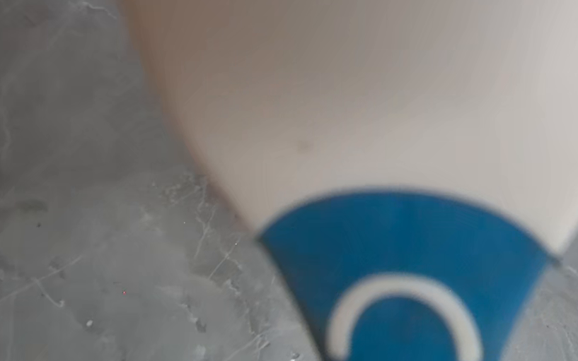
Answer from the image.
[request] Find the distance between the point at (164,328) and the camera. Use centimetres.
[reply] approximately 29.0 centimetres
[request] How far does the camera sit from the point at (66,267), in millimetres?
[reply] approximately 291 millimetres
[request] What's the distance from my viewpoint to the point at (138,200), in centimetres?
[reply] approximately 29.7 centimetres
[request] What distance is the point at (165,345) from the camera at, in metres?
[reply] approximately 0.289 metres
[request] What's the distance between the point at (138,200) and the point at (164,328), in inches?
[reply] approximately 2.6 inches
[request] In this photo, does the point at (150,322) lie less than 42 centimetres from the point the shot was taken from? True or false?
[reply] true
